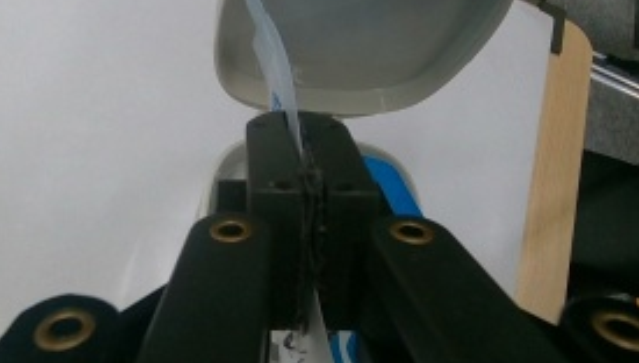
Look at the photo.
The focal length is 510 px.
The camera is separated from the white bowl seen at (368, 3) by 0.138 metres.
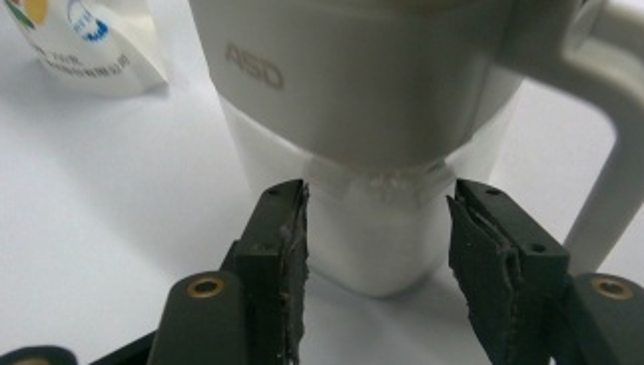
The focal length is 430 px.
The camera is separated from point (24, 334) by 0.147 metres.
